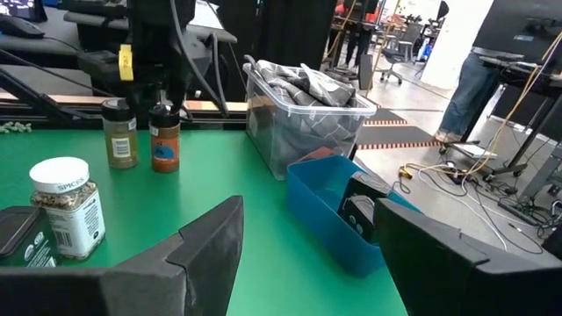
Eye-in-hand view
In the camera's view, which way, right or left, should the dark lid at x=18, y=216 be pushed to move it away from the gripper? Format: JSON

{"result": "left"}

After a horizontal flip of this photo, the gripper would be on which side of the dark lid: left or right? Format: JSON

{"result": "left"}

